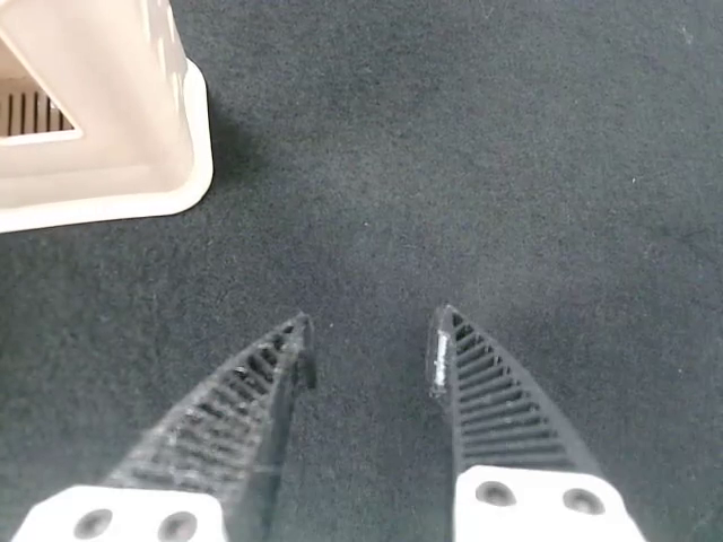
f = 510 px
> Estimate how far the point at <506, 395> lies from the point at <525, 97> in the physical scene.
roughly 15.0 centimeters
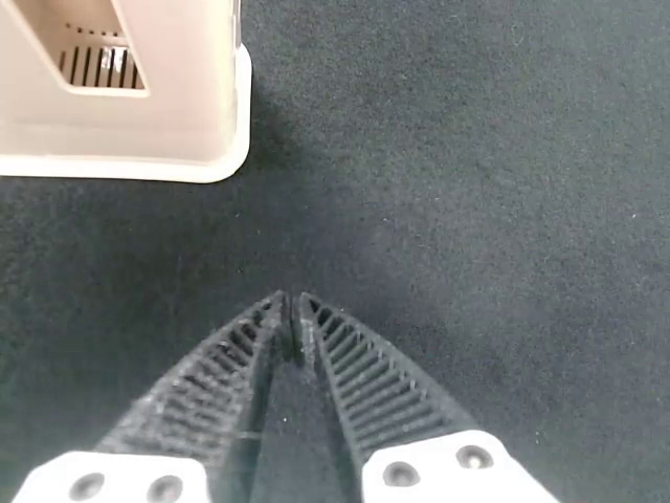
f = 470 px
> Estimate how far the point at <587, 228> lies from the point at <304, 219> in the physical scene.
roughly 11.9 centimeters
